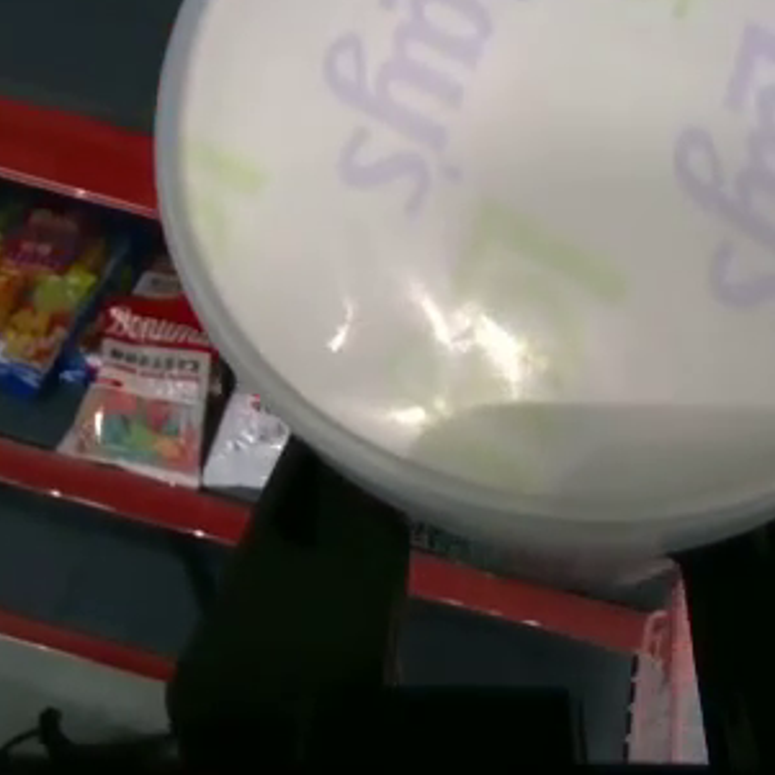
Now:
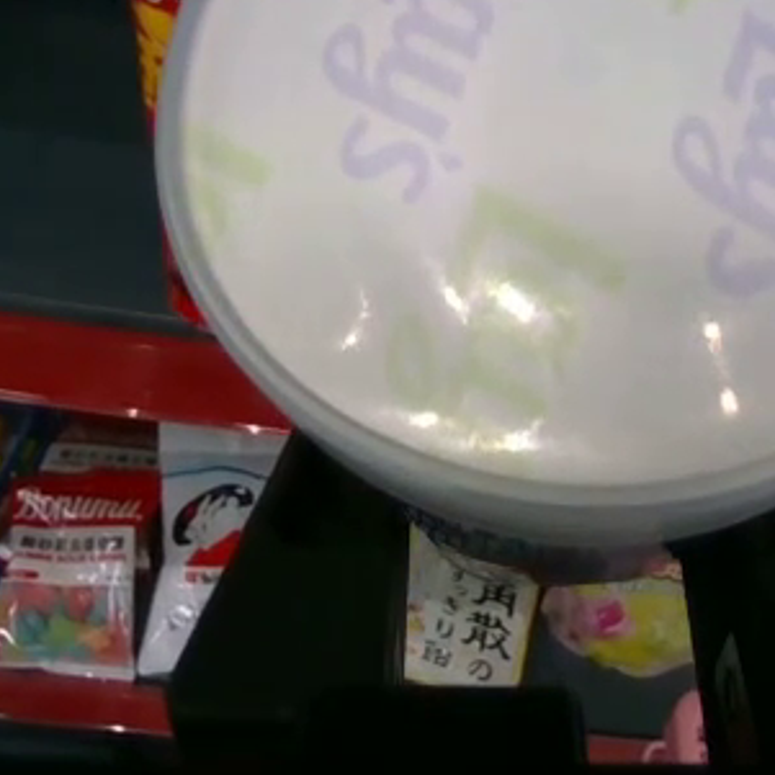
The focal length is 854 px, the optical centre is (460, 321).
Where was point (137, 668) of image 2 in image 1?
[202, 478]
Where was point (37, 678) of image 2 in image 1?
[116, 473]
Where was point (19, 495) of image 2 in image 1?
[112, 312]
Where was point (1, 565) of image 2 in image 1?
[92, 372]
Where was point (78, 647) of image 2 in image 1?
[152, 452]
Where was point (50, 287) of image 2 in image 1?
[141, 104]
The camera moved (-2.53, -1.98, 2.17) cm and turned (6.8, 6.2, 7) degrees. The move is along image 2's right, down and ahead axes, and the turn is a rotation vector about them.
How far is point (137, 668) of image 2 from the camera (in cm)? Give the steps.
In image 1: (202, 478)
Lens distortion: small
Corrected for the turn = (202, 478) rotated by (-6.8, -6.2, -7) degrees = (117, 633)
Disparity in y = 633 - 668 = -35 px
Pixels from centre = 633 - 321 = 312 px
Depth = (focal length * move down - pixels from centre * move ahead) / disparity = (854 * (-1.98) - 312 * 2.17) / (-35) = (-1690.92 - 677.04) / (-35) = -2367.96 / (-35) = 67.7 cm
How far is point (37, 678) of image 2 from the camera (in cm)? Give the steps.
In image 1: (116, 473)
Lens distortion: small
Corrected for the turn = (116, 473) rotated by (-6.8, -6.2, -7) degrees = (20, 642)
Disparity in y = 642 - 678 = -36 px
Pixels from centre = 642 - 321 = 321 px
Depth = (focal length * move down - pixels from centre * move ahead) / disparity = (854 * (-1.98) - 321 * 2.17) / (-36) = (-1690.92 - 696.57) / (-36) = -2387.49 / (-36) = 66.3 cm
